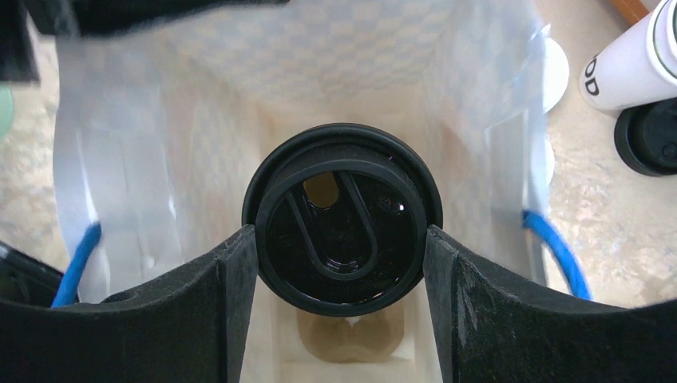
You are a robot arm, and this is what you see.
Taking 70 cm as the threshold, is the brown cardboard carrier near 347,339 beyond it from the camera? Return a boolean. False
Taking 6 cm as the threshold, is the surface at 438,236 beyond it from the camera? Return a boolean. True
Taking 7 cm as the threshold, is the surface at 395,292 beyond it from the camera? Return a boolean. True
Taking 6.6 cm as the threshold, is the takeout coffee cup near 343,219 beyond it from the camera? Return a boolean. True
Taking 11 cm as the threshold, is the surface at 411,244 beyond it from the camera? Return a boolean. True
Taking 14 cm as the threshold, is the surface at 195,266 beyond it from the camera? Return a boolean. False
